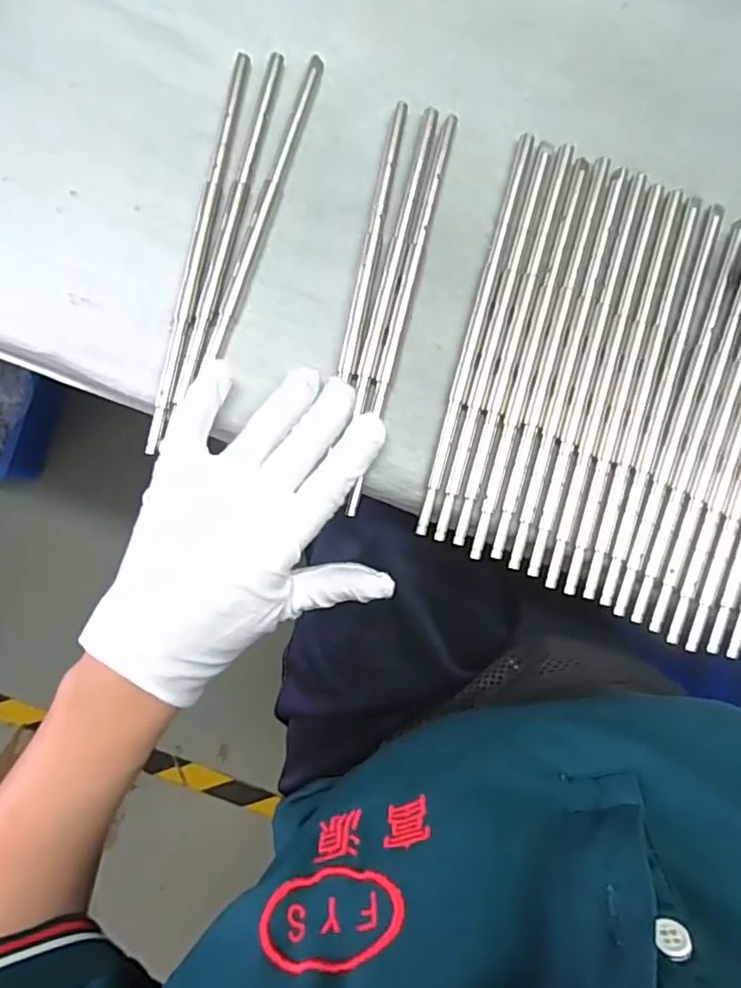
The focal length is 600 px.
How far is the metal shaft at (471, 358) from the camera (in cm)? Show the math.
Edge pixels: (531, 135), (424, 532)
Physical size ≈ 20.9 cm
Apparent size = √((531 - 424)² + (532 - 135)²) = 411 px
Distance from the camera = focal length × physical size / apparent size = 600 × 20.9 / 411 = 30.5 cm
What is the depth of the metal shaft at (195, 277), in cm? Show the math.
Edge pixels: (246, 53), (151, 455)
Physical size ≈ 21.1 cm
Apparent size = √((246 - 151)² + (455 - 53)²) = 413 px
Distance from the camera = focal length × physical size / apparent size = 600 × 21.1 / 413 = 30.7 cm
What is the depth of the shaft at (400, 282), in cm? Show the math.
Edge pixels: (439, 112), (362, 410)
Physical size ≈ 15.8 cm
Apparent size = √((439 - 362)² + (410 - 112)²) = 308 px
Distance from the camera = focal length × physical size / apparent size = 600 × 15.8 / 308 = 30.8 cm
